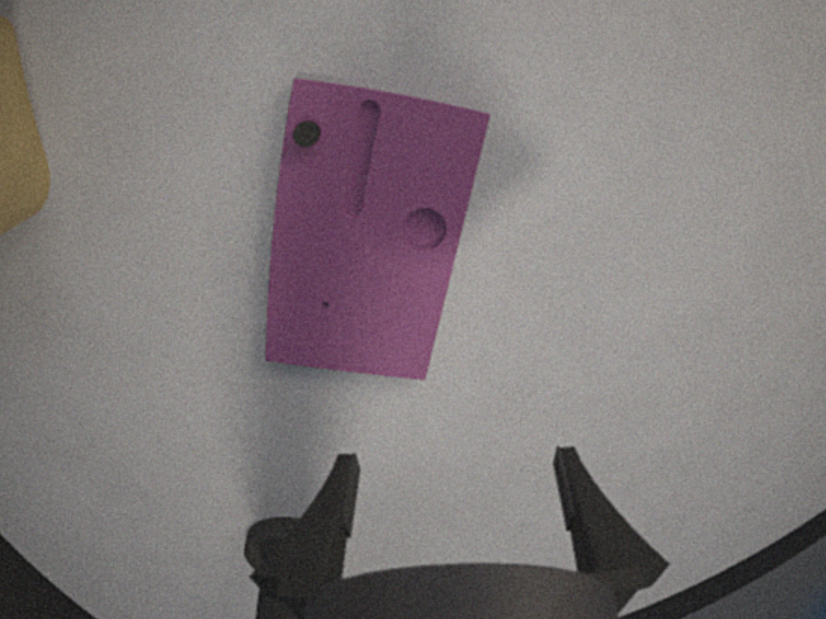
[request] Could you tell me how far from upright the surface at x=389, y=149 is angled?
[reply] 90°
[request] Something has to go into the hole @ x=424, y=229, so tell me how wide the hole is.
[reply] 1 inch
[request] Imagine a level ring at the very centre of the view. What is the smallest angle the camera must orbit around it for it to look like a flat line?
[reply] 63°
